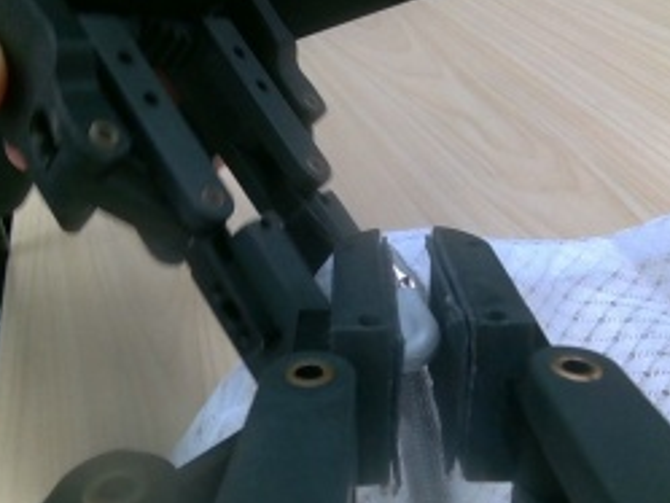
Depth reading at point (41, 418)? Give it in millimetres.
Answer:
Roughly 221 millimetres.
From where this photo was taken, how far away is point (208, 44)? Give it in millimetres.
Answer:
Roughly 144 millimetres.
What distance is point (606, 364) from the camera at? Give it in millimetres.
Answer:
Roughly 70 millimetres.
